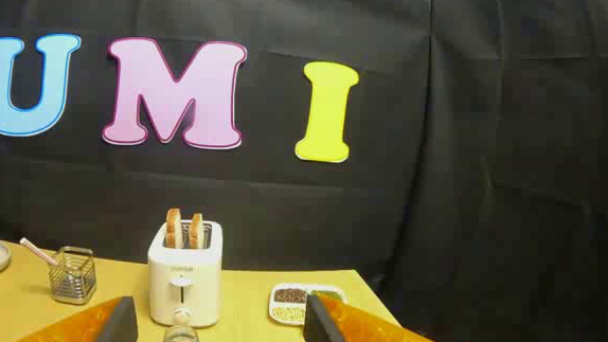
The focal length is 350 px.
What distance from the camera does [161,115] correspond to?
0.757 m

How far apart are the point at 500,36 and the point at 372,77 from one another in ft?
1.417

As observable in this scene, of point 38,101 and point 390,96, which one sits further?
point 390,96

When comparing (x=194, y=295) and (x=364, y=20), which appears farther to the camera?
(x=364, y=20)

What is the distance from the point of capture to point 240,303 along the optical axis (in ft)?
2.001

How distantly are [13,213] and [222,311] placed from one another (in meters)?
0.653

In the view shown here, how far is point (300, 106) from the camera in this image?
2.810 ft

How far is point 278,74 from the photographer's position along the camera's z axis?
2.721ft

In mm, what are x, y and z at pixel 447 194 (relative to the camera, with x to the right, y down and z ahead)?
(419, 78, 946)

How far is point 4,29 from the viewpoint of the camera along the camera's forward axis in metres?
0.587

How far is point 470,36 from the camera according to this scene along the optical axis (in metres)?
0.884

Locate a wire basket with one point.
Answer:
(73, 275)

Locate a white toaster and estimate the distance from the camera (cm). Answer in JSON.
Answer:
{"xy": [185, 284], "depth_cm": 47.2}

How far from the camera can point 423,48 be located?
95.7 centimetres

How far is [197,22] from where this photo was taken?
2.466 ft

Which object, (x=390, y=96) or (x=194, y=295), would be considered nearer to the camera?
(x=194, y=295)

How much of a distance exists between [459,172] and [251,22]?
0.727 m

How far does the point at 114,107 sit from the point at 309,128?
0.486 metres

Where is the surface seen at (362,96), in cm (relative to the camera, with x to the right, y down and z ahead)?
(16.4, -22.4, 90.8)
